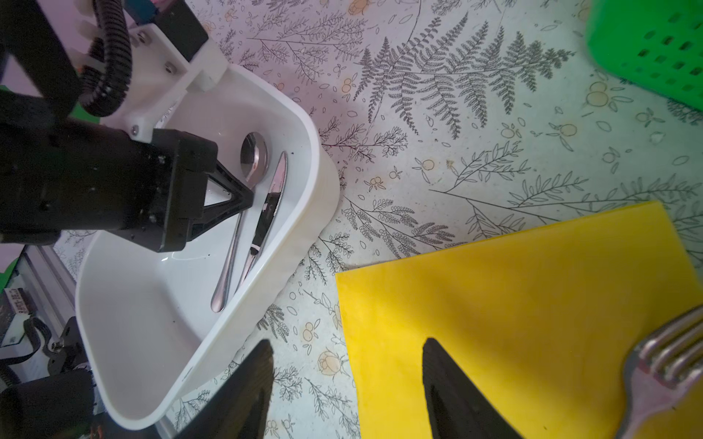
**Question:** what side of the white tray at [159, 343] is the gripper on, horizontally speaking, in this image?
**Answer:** right

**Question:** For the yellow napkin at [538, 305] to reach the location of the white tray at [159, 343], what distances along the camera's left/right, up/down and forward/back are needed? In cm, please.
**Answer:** left by 28.5 / down by 6.1 / forward by 7.9

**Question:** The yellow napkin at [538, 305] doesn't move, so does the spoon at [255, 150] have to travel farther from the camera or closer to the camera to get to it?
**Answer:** closer

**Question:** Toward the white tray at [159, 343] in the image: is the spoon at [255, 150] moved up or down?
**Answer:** down

